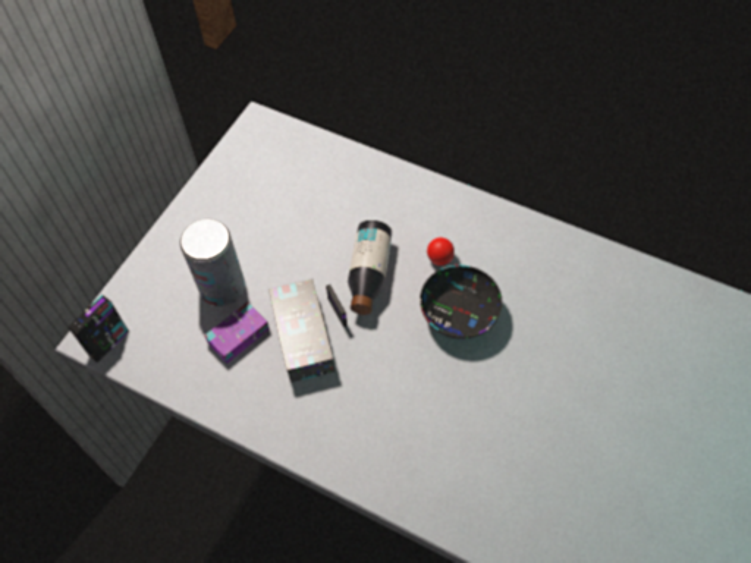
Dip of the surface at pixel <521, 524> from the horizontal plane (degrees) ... 0
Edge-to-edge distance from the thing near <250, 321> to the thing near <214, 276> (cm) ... 2.2
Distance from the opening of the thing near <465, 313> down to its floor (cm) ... 3.4
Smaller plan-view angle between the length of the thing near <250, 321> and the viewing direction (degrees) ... 49
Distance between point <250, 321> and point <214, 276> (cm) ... 7.9
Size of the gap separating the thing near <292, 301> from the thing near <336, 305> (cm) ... 1.4
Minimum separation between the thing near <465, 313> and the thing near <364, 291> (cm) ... 5.3
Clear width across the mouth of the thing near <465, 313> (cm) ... 10.7
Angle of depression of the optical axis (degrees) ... 59
